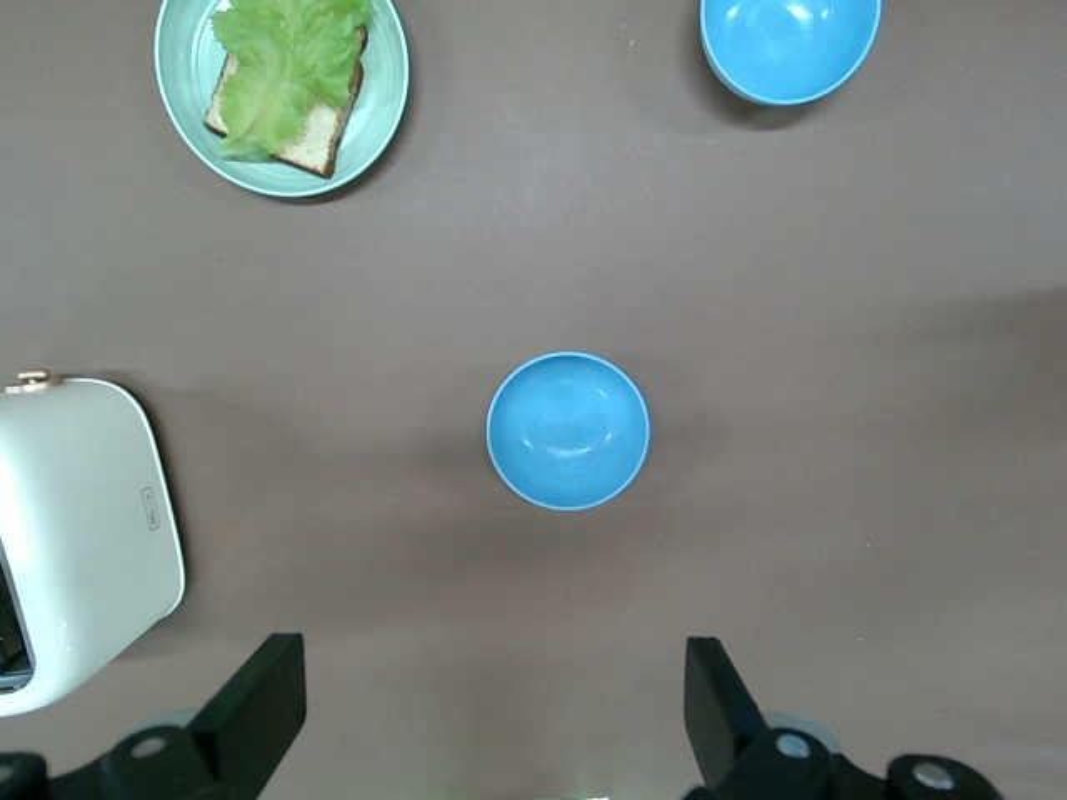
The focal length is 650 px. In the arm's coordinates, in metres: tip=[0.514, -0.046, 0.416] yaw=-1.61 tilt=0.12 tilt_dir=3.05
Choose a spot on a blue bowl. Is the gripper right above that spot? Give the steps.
Blue bowl: at (567, 430)
Spot straight below the gripper: (529, 381)
Error right in the picture ≈ 0.032 m
Error up in the picture ≈ -0.046 m
Picture right, in the arm's axes = (cos(yaw), sin(yaw)) = (cos(-1.61), sin(-1.61)) = (-0.039, -0.999)
Picture up, in the arm's axes = (-sin(yaw), cos(yaw)) = (0.999, -0.039)
Move = error right × picture right + error up × picture up = 0.032 × (-0.039, -0.999) + (-0.046) × (0.999, -0.039) = (-0.047, -0.030) m
New position = tip + move = (0.514, -0.046) + (-0.047, -0.030) = (0.467, -0.076) m
Length of the move = √((-0.047)² + (-0.030)²) = 0.056 m
Lined up (within 0.02 m)? 0.056 ≥ 0.02, so no
